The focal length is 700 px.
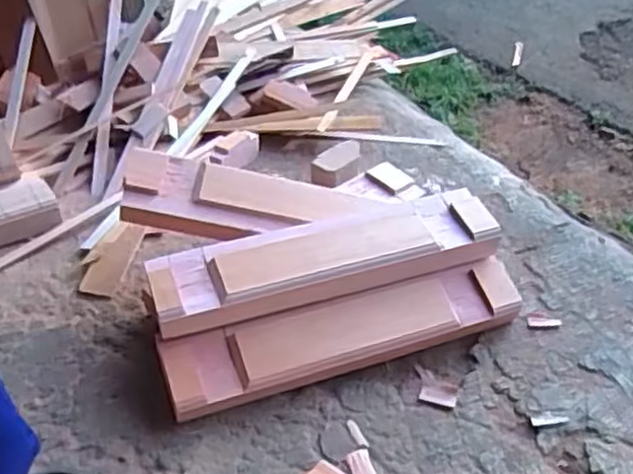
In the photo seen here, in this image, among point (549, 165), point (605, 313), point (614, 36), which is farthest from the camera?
point (614, 36)

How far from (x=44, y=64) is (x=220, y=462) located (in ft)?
3.282

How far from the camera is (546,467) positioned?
845mm

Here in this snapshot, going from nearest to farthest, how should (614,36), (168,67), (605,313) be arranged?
(605,313) < (168,67) < (614,36)

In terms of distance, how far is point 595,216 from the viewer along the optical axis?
1.411 meters

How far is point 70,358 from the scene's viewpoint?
98.4cm

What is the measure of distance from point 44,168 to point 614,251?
3.330 feet

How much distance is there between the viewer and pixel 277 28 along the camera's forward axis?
1715 millimetres

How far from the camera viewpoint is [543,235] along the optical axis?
1.198 metres

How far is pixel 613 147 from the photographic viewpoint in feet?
5.358

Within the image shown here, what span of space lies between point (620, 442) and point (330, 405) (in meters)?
0.365

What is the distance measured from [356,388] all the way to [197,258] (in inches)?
10.94

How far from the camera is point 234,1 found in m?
1.701

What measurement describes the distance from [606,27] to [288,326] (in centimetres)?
186.2

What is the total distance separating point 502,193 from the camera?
4.316ft

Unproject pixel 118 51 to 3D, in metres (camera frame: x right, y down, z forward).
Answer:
(-0.394, -0.369, 1.415)

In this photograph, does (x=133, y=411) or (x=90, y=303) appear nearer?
(x=133, y=411)

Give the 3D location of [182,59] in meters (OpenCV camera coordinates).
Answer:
(-0.262, -0.349, 1.393)

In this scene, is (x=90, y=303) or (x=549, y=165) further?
(x=549, y=165)

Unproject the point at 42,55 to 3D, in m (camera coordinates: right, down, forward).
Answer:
(-0.567, -0.376, 1.474)

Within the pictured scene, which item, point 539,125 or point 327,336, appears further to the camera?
point 539,125

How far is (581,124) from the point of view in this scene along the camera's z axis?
1729mm

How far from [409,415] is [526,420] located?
0.150 m
